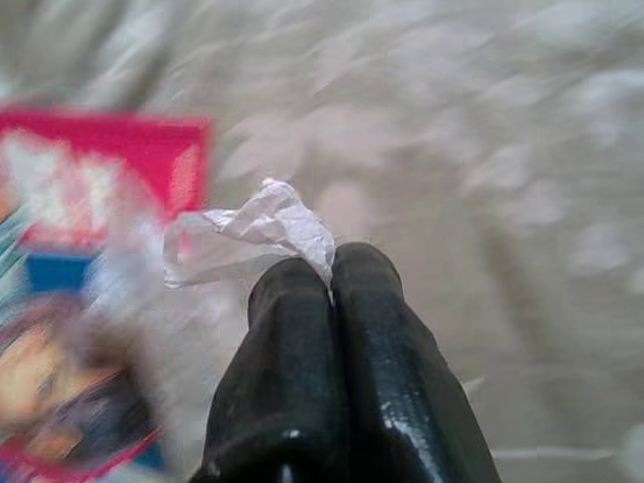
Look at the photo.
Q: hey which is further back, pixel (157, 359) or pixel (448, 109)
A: The more distant is pixel (448, 109).
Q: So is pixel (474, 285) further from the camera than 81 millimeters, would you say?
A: Yes.
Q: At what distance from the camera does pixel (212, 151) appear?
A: Its depth is about 171 millimeters.
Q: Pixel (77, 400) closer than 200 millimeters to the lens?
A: Yes.
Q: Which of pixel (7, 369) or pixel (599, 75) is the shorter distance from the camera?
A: That would be pixel (7, 369).
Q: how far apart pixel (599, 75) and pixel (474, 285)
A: Roughly 126 millimeters in a straight line.
